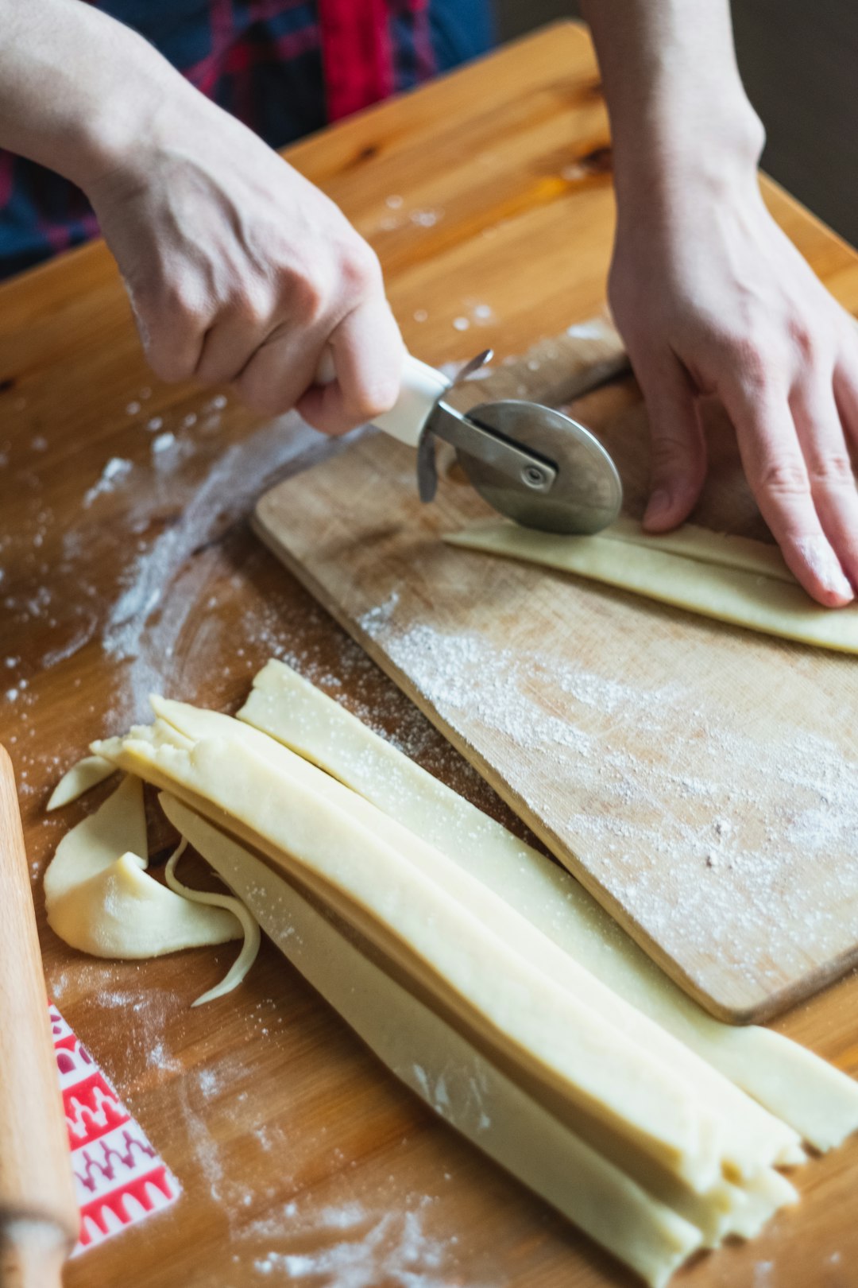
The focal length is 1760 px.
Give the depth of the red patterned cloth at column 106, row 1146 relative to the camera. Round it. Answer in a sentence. Seen from the camera, the red patterned cloth at column 106, row 1146 lies at a depth of 0.60 meters.
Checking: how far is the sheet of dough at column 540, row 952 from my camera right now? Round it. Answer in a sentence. From the viewpoint of this photo, the sheet of dough at column 540, row 952 is 0.61 meters away.
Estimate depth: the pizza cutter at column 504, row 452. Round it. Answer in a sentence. The pizza cutter at column 504, row 452 lies at roughly 0.71 meters from the camera.
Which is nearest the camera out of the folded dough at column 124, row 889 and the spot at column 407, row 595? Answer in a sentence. Measured from the camera, the closer of the folded dough at column 124, row 889 and the spot at column 407, row 595 is the folded dough at column 124, row 889.
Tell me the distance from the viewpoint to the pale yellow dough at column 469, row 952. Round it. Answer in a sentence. From where the picture was taken, the pale yellow dough at column 469, row 952 is about 0.59 meters away.
